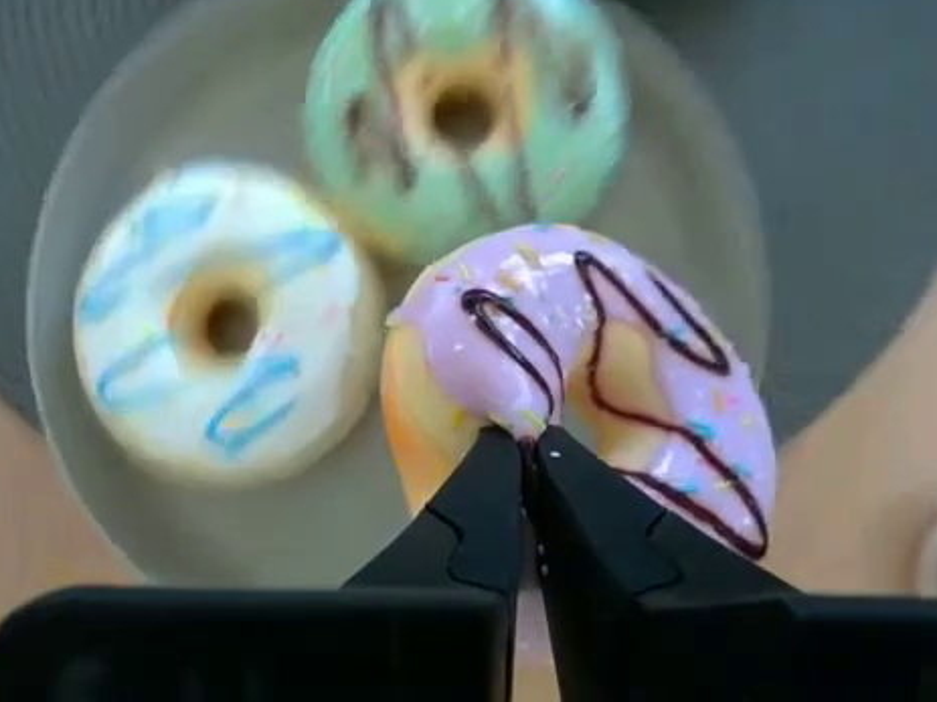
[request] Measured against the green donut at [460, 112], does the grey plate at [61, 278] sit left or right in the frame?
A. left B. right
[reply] A
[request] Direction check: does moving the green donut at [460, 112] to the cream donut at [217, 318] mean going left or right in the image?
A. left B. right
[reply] A
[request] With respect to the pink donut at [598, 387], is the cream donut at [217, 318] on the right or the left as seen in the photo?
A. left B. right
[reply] A
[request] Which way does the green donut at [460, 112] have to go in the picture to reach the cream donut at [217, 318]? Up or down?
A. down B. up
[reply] A
